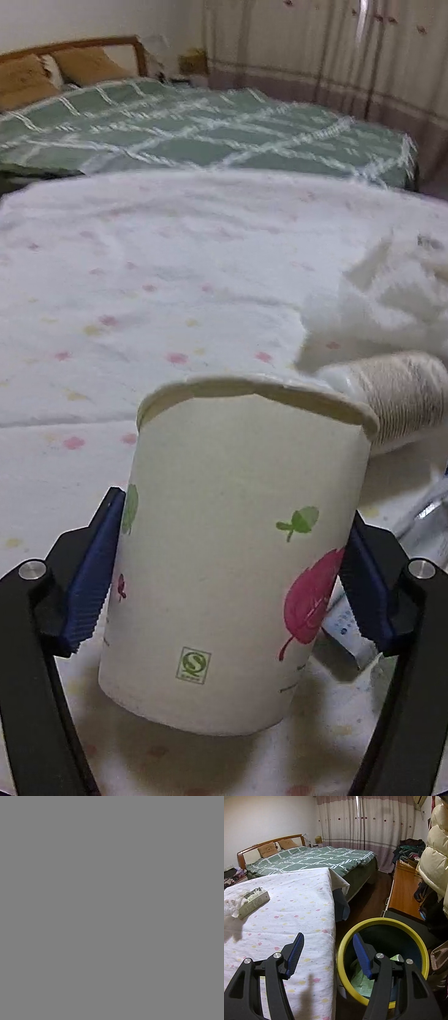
Q1. Camera-to-box at pixel x=255, y=900 range (centimeters)?
A1. Roughly 23.5 centimeters

Q2. which one closer to camera, the yellow-rimmed bin at pixel x=381, y=920 or the desk at pixel x=298, y=916?
A2. The desk

Q3. What's the range from the camera to pixel x=336, y=843 (centimeters)?
A3. Roughly 275.1 centimeters

